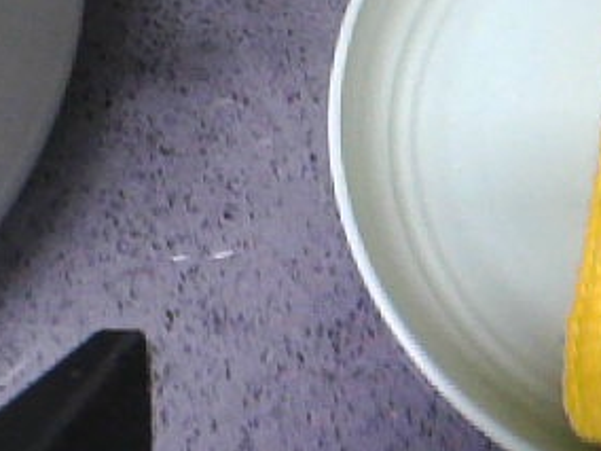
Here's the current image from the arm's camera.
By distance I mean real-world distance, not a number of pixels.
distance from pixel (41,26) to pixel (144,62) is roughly 4.3 centimeters
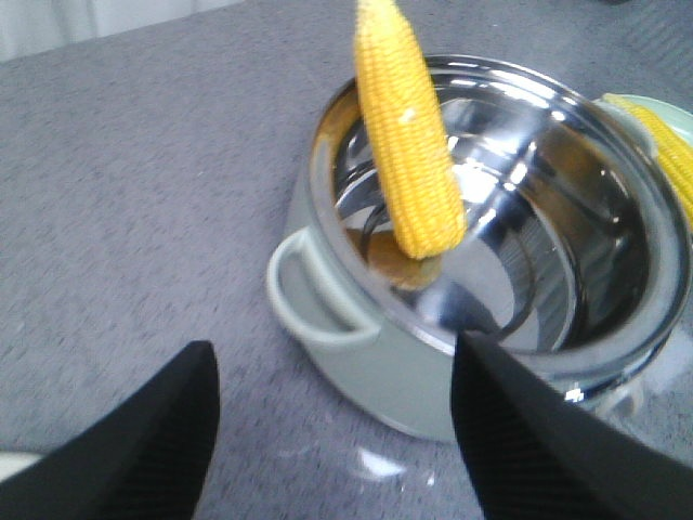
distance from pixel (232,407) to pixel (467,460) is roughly 26.9 centimeters
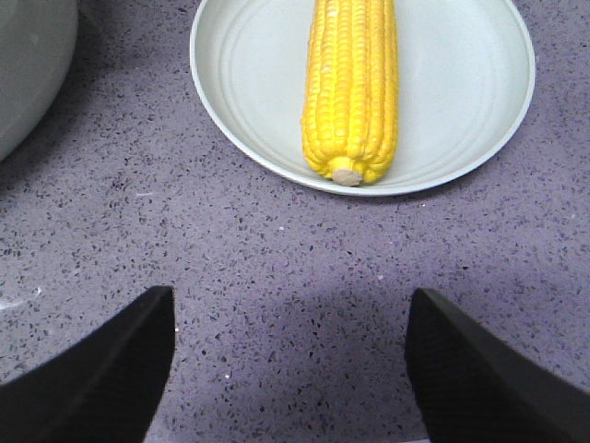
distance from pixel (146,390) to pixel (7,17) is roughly 20.0 centimeters
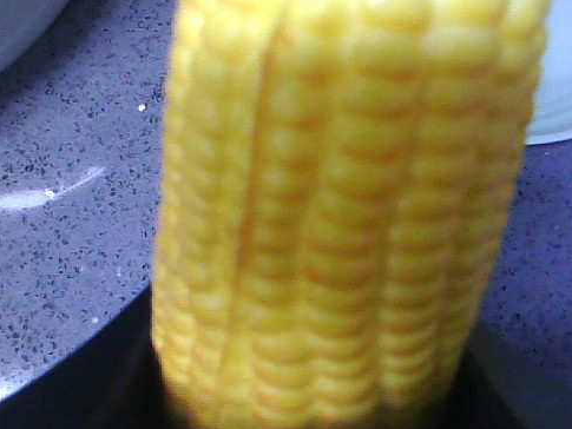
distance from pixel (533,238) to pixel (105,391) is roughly 20.4 centimeters
